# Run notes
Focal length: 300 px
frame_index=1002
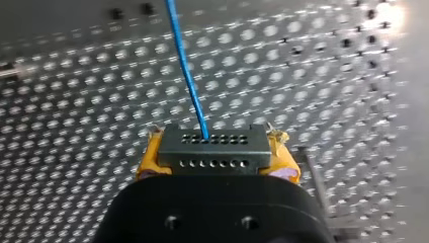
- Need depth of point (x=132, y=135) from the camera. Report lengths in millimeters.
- The image puts point (x=132, y=135) at a depth of 318mm.
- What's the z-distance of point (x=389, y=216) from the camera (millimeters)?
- The distance between the lens and point (x=389, y=216) is 310mm.
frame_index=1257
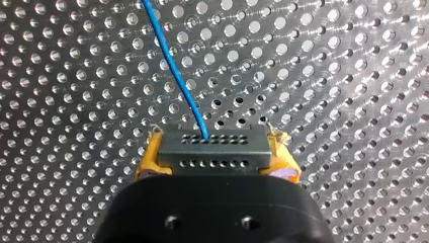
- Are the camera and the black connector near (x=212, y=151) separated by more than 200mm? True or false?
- False
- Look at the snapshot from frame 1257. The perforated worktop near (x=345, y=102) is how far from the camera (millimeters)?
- The distance between the lens and the perforated worktop near (x=345, y=102) is 260mm.
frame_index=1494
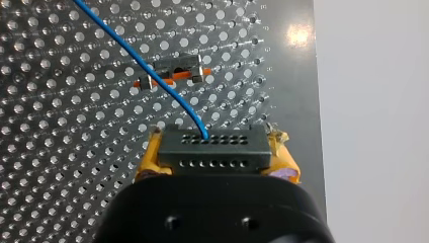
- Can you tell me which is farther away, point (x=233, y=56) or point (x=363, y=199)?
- Depth comparison of point (x=233, y=56) and point (x=363, y=199): the farther is point (x=363, y=199).
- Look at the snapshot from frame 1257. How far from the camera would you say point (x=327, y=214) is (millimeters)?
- Point (x=327, y=214) has a depth from the camera of 299mm.
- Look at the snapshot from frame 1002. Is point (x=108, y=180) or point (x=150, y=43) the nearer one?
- Of point (x=108, y=180) and point (x=150, y=43), nearest the camera position is point (x=150, y=43).
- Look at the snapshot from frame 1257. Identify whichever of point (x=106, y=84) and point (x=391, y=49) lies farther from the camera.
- For point (x=106, y=84) versus point (x=391, y=49), the deeper object is point (x=106, y=84).
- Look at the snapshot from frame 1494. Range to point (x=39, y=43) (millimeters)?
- The z-distance from the camera to point (x=39, y=43) is 302mm.
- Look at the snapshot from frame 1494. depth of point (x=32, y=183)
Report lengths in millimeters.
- Point (x=32, y=183) is at a depth of 340mm.
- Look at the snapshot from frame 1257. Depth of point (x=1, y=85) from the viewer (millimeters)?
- Point (x=1, y=85) lies at roughly 292mm from the camera.
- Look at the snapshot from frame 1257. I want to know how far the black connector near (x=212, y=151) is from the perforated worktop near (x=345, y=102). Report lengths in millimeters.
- The 3D distance between the black connector near (x=212, y=151) and the perforated worktop near (x=345, y=102) comes to 186mm.
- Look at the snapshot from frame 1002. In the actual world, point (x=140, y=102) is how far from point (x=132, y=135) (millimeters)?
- Between point (x=140, y=102) and point (x=132, y=135), the distance is 38mm.
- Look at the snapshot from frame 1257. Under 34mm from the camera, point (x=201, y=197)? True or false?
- False
